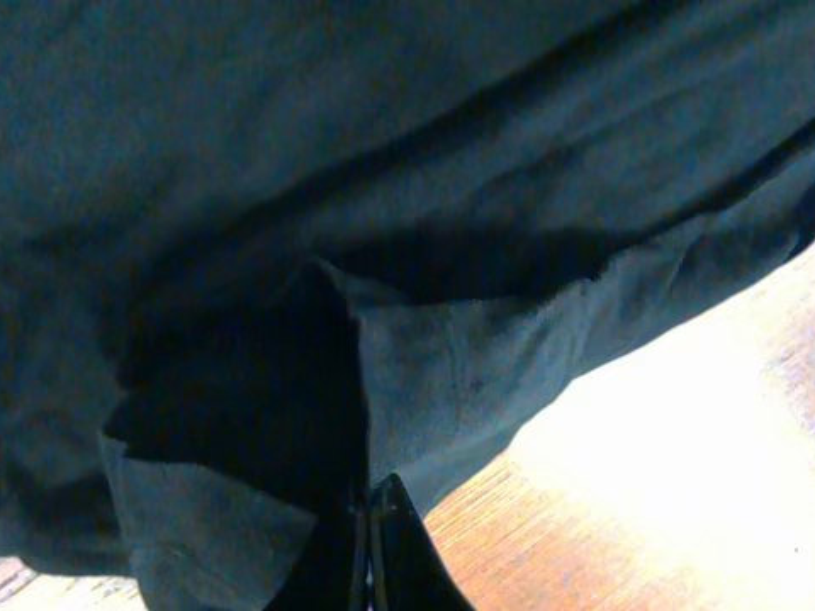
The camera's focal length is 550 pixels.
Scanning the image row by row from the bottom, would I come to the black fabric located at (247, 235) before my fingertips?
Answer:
no
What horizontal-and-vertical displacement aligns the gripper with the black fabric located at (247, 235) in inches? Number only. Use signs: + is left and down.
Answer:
+1.4, -0.8
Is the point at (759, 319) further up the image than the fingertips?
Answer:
yes
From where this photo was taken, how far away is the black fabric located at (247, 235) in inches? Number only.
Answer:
6.4
